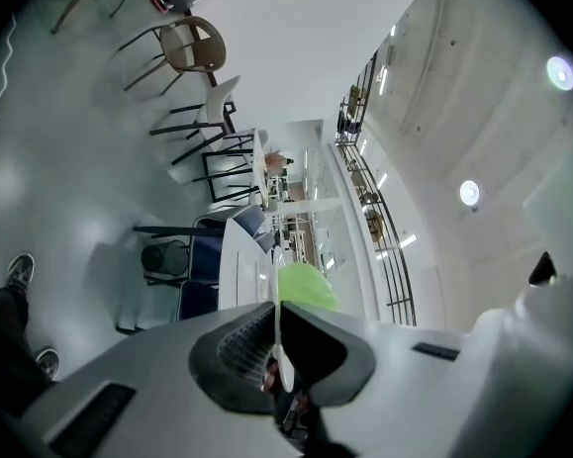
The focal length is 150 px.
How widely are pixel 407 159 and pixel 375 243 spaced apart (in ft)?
9.180

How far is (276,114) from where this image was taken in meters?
2.338

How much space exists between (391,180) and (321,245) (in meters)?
3.262

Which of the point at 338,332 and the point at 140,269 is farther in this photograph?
the point at 140,269

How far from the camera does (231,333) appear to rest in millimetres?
60

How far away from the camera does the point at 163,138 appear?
0.976 meters

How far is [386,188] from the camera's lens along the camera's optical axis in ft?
14.407

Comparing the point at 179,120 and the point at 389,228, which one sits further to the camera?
the point at 389,228

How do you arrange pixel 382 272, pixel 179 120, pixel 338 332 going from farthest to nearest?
pixel 382 272
pixel 179 120
pixel 338 332

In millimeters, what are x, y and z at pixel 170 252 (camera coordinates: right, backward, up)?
(-750, -811, -155)

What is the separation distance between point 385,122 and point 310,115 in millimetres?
3288

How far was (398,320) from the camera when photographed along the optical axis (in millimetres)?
2724

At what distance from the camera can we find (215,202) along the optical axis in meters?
1.828

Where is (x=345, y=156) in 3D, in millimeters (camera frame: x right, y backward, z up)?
(2025, -4636, 2441)

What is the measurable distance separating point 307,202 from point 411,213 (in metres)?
3.091

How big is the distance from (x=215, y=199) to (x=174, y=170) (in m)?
0.708

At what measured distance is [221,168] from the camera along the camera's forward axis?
81.11 inches

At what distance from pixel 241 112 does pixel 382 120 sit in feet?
15.319

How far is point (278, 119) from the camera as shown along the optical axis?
2.468m

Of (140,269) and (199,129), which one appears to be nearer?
(140,269)

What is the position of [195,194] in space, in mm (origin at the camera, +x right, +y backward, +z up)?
(-993, -1454, 384)

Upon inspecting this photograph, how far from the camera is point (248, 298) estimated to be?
2.478 feet

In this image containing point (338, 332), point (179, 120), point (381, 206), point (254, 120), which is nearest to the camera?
point (338, 332)
